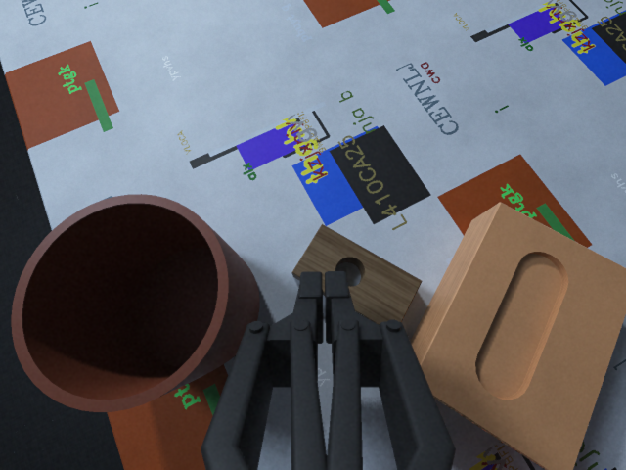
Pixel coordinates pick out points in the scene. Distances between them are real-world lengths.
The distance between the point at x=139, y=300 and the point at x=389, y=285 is 14.1 cm.
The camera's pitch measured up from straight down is 16 deg.
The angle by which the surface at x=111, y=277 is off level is 89 deg.
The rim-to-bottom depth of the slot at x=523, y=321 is 0.4 cm.
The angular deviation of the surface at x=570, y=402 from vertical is 90 deg.
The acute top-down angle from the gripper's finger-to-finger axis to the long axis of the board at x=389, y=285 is 31 deg.
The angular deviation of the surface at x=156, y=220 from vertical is 0 deg.
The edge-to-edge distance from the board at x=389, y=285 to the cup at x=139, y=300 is 2.1 cm.
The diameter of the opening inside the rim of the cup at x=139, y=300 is 6.8 cm.
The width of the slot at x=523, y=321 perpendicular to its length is 2.5 cm.
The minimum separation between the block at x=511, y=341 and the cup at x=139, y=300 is 8.0 cm.
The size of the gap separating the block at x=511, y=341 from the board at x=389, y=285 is 1.2 cm.
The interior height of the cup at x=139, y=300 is 7.0 cm.
